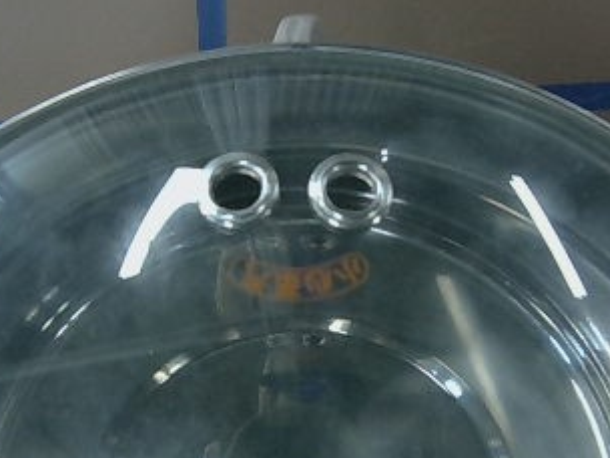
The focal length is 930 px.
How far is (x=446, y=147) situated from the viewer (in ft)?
0.634

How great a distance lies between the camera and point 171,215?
201 mm

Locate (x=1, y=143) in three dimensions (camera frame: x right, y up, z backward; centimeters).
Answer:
(-5.9, 1.7, -18.2)

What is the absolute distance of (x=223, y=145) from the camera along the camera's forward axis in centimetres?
19.5

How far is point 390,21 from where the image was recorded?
33.1 centimetres

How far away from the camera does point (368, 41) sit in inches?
12.94

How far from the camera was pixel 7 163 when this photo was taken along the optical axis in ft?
0.602

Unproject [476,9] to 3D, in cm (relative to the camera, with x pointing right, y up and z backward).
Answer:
(6.0, 7.7, -33.1)

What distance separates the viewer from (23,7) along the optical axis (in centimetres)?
33.2

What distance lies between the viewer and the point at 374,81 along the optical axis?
0.188 m

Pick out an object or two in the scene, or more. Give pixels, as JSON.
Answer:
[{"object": "glass lid", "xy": [312, 346]}]
